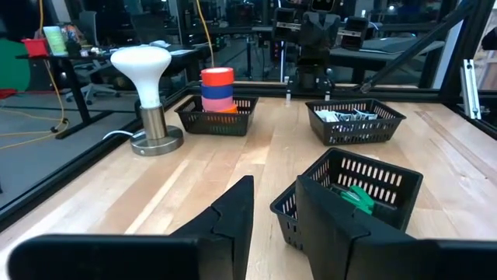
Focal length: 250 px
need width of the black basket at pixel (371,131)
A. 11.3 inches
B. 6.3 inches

B

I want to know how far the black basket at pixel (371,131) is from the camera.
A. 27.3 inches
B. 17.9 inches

B

